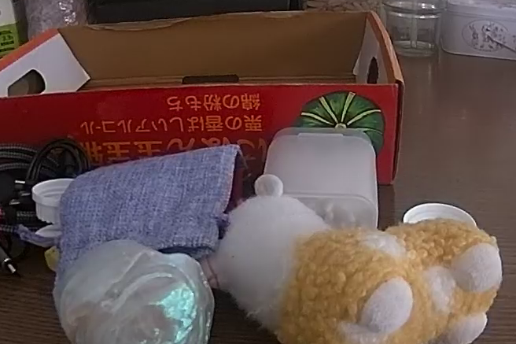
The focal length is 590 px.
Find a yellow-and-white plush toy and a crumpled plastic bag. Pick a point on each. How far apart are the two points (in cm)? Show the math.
Yellow-and-white plush toy: pixel (364, 290), depth ~ 20.4 cm
Crumpled plastic bag: pixel (136, 309), depth ~ 21.7 cm
Gap across the image ~ 8.3 cm
Depth gap = 21.7 - 20.4 = 1.3 cm
Total distance = sqrt(gap across the image**2 + depth gap**2) = sqrt(8.3**2 + 1.3**2) = 8.4 cm
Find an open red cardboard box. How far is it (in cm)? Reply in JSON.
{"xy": [167, 120], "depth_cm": 38.2}
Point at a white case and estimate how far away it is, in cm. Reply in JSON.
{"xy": [321, 172], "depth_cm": 31.5}
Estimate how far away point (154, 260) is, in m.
0.225
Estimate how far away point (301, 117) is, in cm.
36.9
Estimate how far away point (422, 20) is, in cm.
62.7
